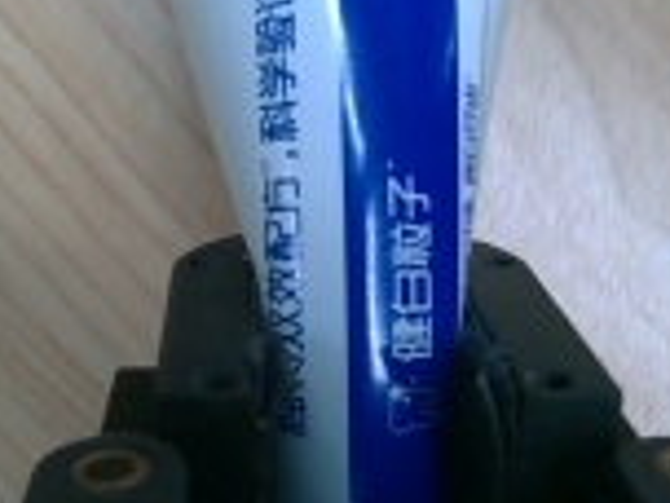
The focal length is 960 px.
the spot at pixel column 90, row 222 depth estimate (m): 0.139
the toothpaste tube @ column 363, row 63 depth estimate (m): 0.080
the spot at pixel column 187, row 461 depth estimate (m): 0.077
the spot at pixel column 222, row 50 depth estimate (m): 0.083
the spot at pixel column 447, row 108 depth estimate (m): 0.083
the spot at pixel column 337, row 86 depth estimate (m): 0.081
